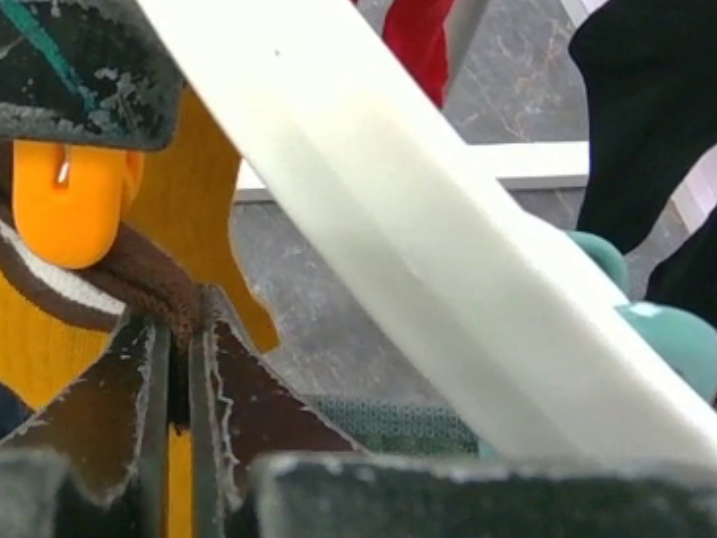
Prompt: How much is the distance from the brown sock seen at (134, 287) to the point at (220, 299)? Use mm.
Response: 17 millimetres

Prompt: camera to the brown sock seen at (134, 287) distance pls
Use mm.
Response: 120 millimetres

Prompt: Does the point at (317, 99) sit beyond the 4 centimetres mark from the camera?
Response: Yes

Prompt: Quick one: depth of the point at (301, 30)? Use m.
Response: 0.065 metres

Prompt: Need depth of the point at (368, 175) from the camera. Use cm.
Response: 6.5 centimetres

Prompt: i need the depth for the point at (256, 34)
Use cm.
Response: 6.5 centimetres

